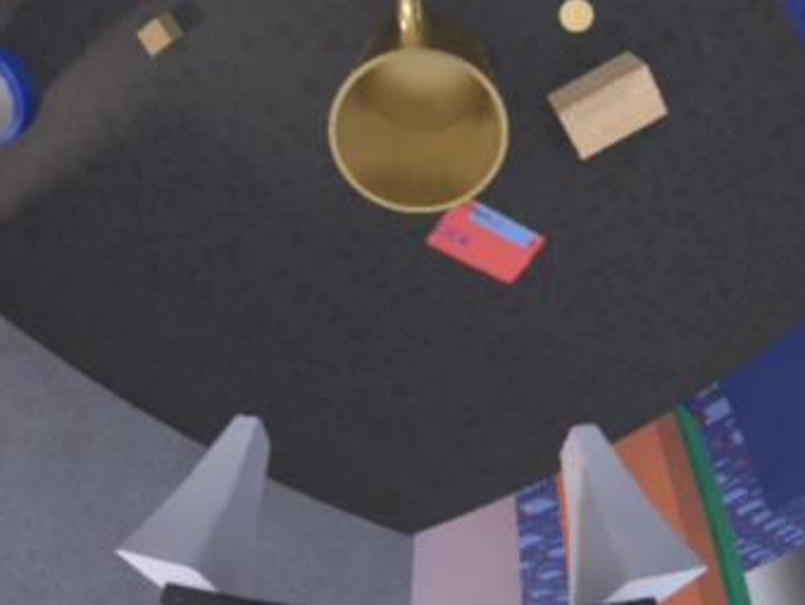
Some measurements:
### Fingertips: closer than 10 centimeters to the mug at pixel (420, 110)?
no

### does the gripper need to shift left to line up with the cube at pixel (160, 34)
yes

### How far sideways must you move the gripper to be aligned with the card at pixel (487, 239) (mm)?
54 millimeters to the right

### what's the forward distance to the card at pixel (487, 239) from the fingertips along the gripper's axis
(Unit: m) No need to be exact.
0.27 meters

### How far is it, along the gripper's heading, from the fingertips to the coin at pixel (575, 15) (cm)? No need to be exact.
27 centimeters

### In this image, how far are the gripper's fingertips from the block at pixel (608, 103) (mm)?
268 millimeters

